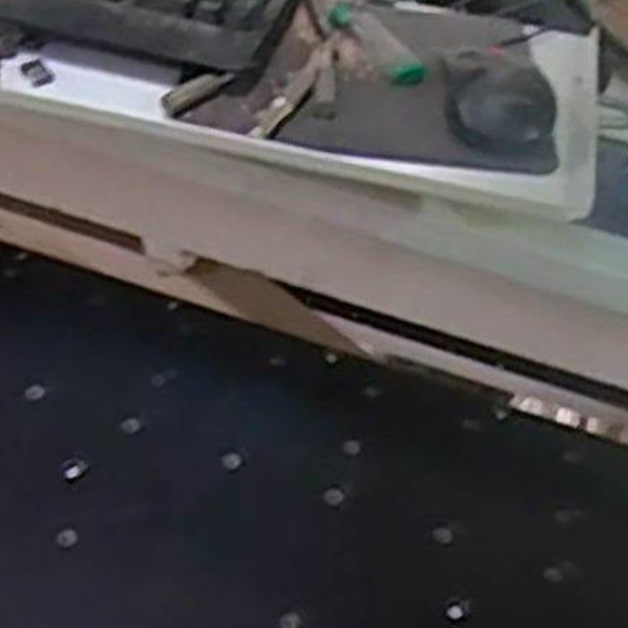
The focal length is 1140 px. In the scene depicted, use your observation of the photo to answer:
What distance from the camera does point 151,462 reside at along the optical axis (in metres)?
0.732

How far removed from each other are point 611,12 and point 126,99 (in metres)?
0.465

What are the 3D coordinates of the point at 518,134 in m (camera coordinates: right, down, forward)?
(0.112, -0.099, 0.634)

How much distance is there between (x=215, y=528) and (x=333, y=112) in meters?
0.263

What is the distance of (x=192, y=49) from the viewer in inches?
24.92

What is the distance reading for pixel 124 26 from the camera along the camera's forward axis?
619 mm

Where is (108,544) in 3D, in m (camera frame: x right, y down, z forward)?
(-0.124, 0.138, 0.691)

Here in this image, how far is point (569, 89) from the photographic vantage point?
0.705 metres

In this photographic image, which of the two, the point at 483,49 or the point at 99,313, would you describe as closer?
the point at 483,49

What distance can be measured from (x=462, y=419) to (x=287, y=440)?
4.84 inches

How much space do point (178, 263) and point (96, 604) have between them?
0.535 metres

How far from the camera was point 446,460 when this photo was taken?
2.501 feet

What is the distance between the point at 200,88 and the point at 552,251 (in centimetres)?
24.0

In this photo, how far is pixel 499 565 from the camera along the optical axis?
71.2 centimetres

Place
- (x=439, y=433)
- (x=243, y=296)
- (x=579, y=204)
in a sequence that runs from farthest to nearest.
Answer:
(x=243, y=296) → (x=439, y=433) → (x=579, y=204)

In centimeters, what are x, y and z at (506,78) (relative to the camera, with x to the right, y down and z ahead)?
(10.4, -12.8, 62.3)

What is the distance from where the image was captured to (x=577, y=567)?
0.716 metres

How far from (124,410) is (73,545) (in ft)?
0.326

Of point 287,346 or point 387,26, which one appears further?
point 287,346

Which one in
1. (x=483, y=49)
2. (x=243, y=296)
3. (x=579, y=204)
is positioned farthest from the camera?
(x=243, y=296)

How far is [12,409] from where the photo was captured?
739mm

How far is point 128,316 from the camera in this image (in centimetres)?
81.5

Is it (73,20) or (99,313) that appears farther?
(99,313)
